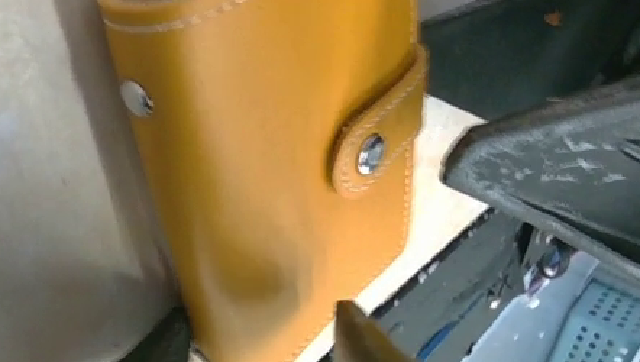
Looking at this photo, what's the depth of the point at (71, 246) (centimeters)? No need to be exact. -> 11 centimeters
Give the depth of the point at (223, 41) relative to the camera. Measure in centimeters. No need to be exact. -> 10 centimeters
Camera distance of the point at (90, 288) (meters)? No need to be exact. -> 0.12 meters
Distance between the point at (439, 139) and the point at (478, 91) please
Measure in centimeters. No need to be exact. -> 5 centimeters
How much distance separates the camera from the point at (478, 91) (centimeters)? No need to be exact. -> 19 centimeters
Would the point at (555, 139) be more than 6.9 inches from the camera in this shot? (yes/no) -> no
